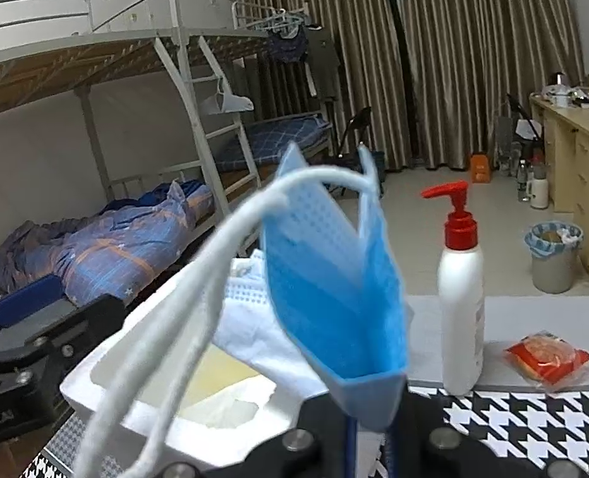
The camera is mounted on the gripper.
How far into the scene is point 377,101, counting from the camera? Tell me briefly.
Along the camera's viewing axis, point 377,101 is 3.54 m out.
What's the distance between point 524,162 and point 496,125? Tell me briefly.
The vector from point 524,162 to point 496,125 has a length of 0.56 m.
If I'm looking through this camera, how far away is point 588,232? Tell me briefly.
Point 588,232 has a depth from the camera of 1.45 m.
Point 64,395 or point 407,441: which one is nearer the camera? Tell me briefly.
Looking at point 64,395 and point 407,441, what sits nearer the lens is point 407,441.
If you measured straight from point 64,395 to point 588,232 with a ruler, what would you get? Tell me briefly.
The 3D distance between point 64,395 and point 588,232 comes to 1.98 m.
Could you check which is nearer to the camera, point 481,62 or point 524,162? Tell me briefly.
Of point 481,62 and point 524,162, the lower depth value goes to point 524,162.
